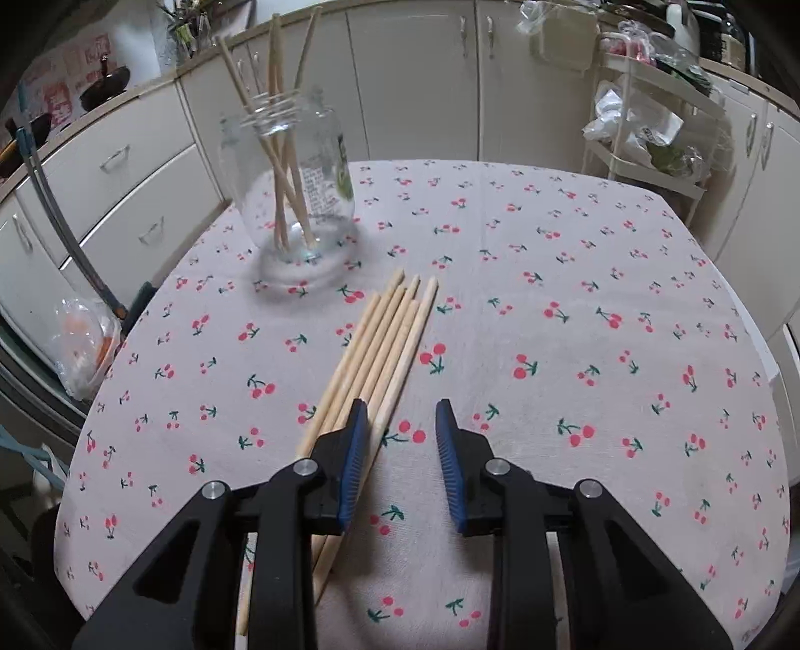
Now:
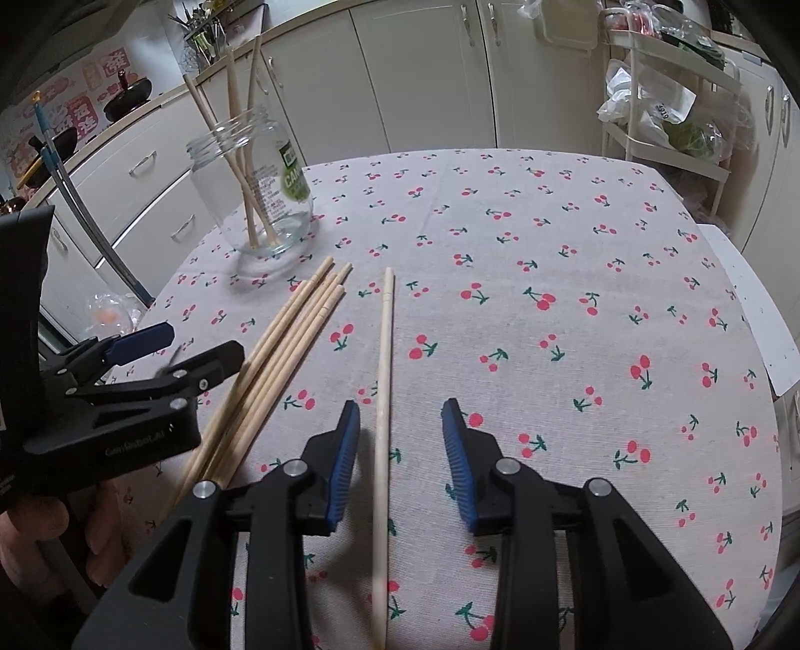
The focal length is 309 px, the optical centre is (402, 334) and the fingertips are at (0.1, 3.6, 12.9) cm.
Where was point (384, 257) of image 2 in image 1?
[450, 270]
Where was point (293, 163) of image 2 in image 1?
[345, 156]
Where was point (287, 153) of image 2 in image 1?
[342, 144]
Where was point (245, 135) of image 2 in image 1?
[288, 118]
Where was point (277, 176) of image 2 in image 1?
[333, 168]
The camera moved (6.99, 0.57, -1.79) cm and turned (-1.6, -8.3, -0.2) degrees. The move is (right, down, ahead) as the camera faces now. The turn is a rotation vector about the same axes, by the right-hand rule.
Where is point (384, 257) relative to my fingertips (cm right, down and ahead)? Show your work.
In image 1: (450, 270)
Lens distortion: small
Corrected for the turn = (450, 270) rotated by (1.6, 8.3, 0.2) degrees = (498, 259)
Shift in x = 498 - 384 = 114 px
Pixels from centre = 498 - 402 = 96 px
Depth = (focal length * move right - pixels from centre * move ahead) / shift = (309 * 6.99 - 96 * (-1.79)) / 114 = (2159.91 - (-171.84)) / 114 = 2331.75 / 114 = 20.5 cm
Right of the camera = (x - centre x) * depth / focal length = (384 - 402) * 20.5 / 309 = -1.2 cm
Down from the camera = (y - centre y) * depth / focal length = (257 - 334) * 20.5 / 309 = -5.1 cm
From the fingertips = (right, down, depth) - fingertips = (-1.2, -5.1, 20.5) - (0.1, 3.6, 12.9) = (-1.3, -8.7, 7.6) cm
Would the fingertips close on that exact spot? no
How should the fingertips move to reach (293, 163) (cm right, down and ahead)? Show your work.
In image 1: (345, 156)
Lens distortion: too large to triangulate
Depth: about 19.6 cm
Right of the camera: about -8.2 cm
Down from the camera: about -12.9 cm
From the fingertips = (right, down, depth) - fingertips = (-8.2, -12.9, 19.6) - (0.1, 3.6, 12.9) = (-8.3, -16.5, 6.7) cm
Would the fingertips close on that exact spot? no
